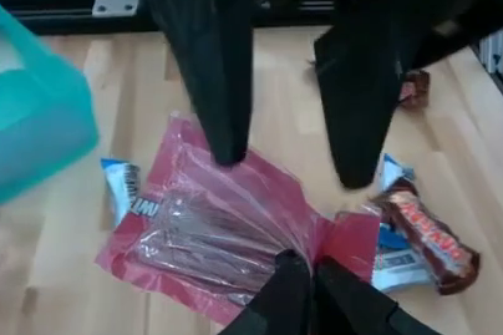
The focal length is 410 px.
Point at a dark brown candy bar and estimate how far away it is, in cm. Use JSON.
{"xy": [451, 258], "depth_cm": 27.4}
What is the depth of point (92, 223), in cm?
32.1
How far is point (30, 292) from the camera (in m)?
0.286
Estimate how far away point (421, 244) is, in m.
0.285
